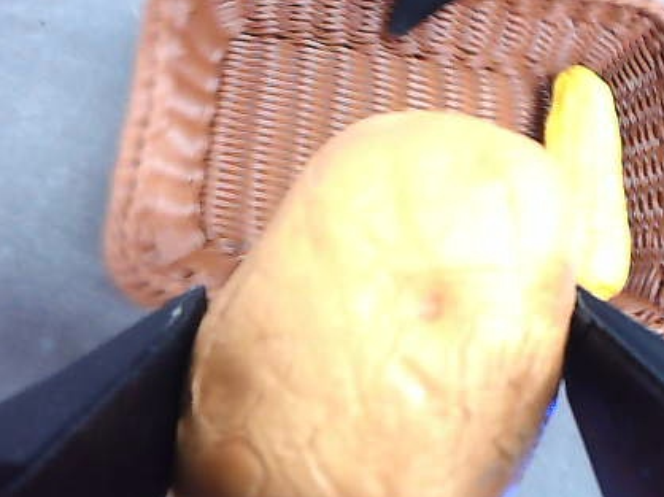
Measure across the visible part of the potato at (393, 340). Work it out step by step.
Real size ≈ 5.6 cm
Edges: (208, 306), (560, 372)
Size in the image = √((560 - 208)² + (372 - 306)²) = 358 px
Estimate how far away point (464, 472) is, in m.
0.098
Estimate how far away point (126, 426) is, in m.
0.096
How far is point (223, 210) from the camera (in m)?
0.445
